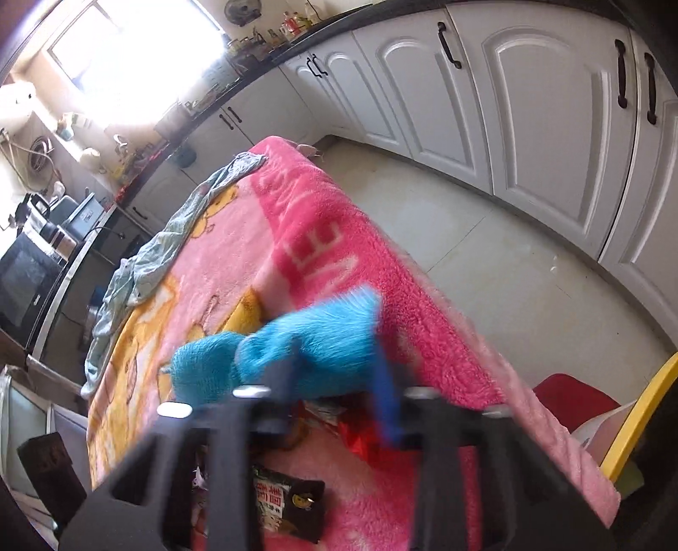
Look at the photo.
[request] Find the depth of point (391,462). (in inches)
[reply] 4.3
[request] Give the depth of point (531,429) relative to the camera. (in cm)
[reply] 8.8
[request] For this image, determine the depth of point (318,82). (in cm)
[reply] 102.0
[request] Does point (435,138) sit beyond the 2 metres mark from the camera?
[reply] no
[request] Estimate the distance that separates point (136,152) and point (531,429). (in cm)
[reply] 222.7
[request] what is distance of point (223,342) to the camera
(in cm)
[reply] 15.6
